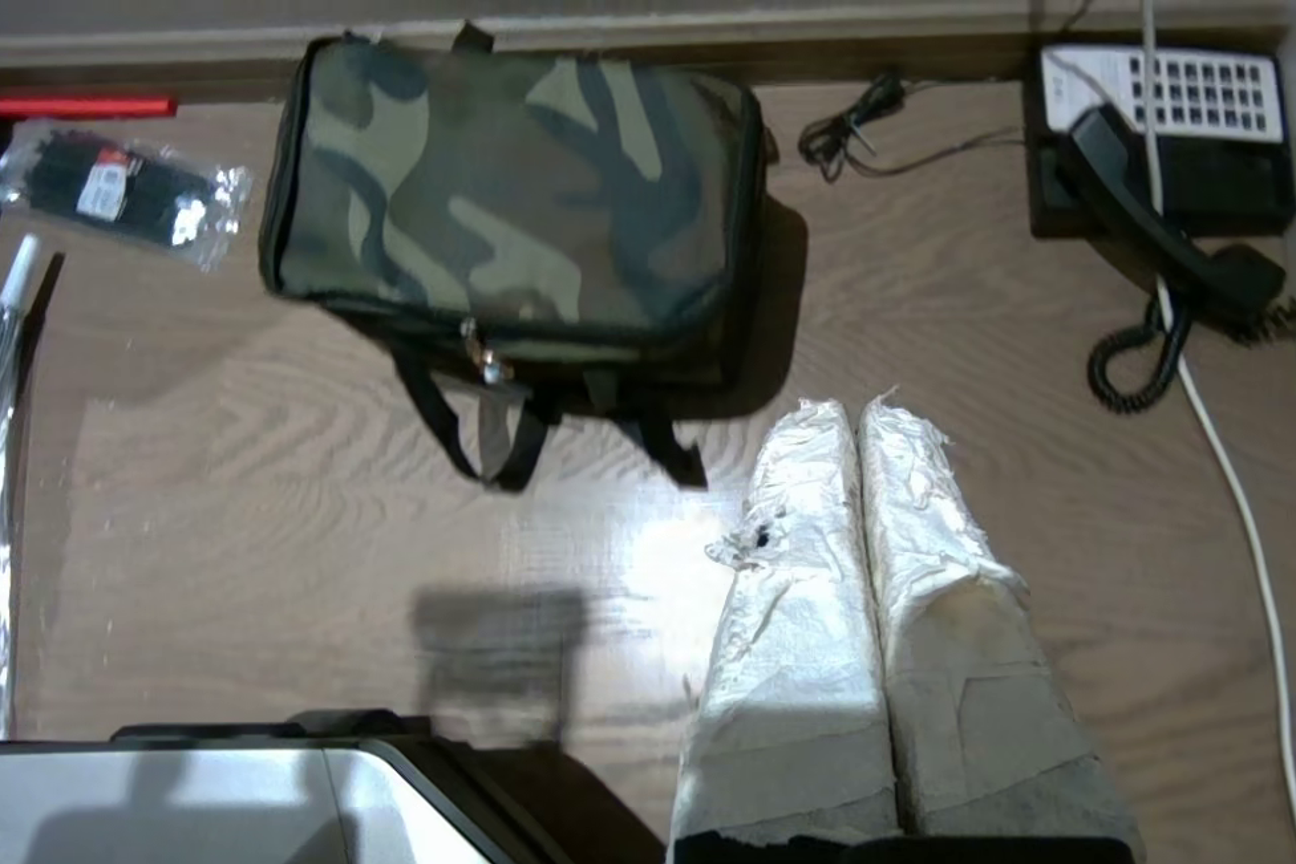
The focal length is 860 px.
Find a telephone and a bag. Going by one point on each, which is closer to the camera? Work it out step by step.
Telephone: pixel (1215, 97), depth ≈ 70.3 cm
Bag: pixel (513, 210), depth ≈ 55.8 cm
Comparison: 55.8 < 70.3
Closer to the camera: bag
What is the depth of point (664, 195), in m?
0.558
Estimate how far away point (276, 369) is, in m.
0.730
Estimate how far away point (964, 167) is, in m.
0.743
